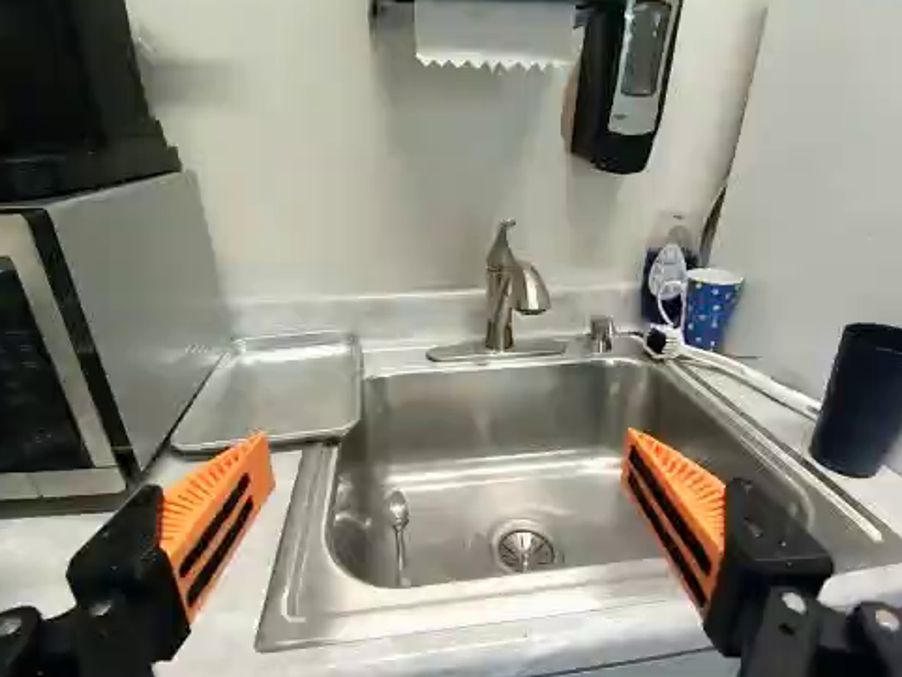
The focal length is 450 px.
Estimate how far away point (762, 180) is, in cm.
72.0
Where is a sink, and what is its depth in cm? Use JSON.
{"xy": [473, 481], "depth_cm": 80.7}
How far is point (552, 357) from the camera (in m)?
0.82
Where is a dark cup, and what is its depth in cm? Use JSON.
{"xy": [876, 404], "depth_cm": 48.2}
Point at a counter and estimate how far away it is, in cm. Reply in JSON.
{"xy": [23, 559], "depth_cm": 43.0}
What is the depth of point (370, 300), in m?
0.84
